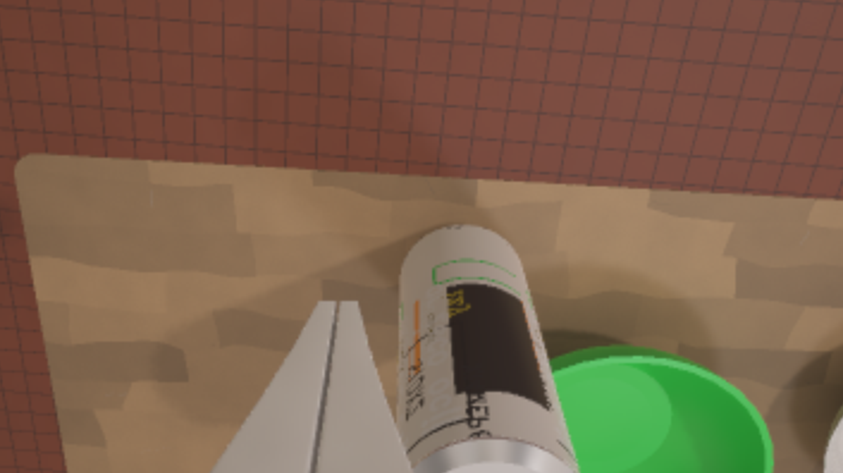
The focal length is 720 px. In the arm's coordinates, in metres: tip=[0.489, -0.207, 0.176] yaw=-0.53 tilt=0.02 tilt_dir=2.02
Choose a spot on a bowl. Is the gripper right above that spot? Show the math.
Bowl: at (657, 462)
Spot straight below the gripper: (378, 89)
Offset right in the picture ≈ 0.137 m
Offset up in the picture ≈ -0.180 m
Picture right, in the arm's axes = (cos(yaw), sin(yaw)) = (cos(-0.53), sin(-0.53)) = (0.863, -0.506)
Picture up, in the arm's axes = (-sin(yaw), cos(yaw)) = (0.506, 0.863)
Move = offset right · picture right + offset up · picture up = 0.137 · (0.863, -0.506) + (-0.180) · (0.506, 0.863) = (0.027, -0.225) m
Goal = tip + move = (0.489, -0.207) + (0.027, -0.225) = (0.516, -0.432) m
Length of the move = √(0.027² + (-0.225)²) = 0.227 m
Lined up (within 0.02 m)? 0.227 ≥ 0.02, so no
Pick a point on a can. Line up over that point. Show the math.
Can: at (483, 409)
Spot straight below the gripper: (378, 89)
Offset right in the picture ≈ 0.034 m
Offset up in the picture ≈ -0.056 m
Picture right, in the arm's axes = (cos(yaw), sin(yaw)) = (cos(-0.53), sin(-0.53)) = (0.863, -0.506)
Picture up, in the arm's axes = (-sin(yaw), cos(yaw)) = (0.506, 0.863)
Move = offset right · picture right + offset up · picture up = 0.034 · (0.863, -0.506) + (-0.056) · (0.506, 0.863) = (0.001, -0.066) m
Goal = tip + move = (0.489, -0.207) + (0.001, -0.066) = (0.490, -0.273) m
Length of the move = √(0.001² + (-0.066)²) = 0.066 m
Lined up to begin with (within 0.02 m)? 0.066 ≥ 0.02, so no
